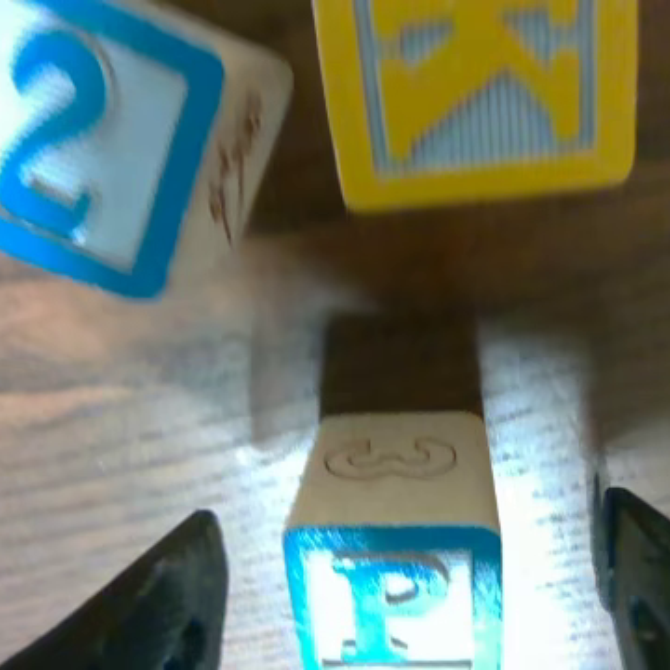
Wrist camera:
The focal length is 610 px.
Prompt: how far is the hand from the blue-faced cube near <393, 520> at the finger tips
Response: About 1.8 cm

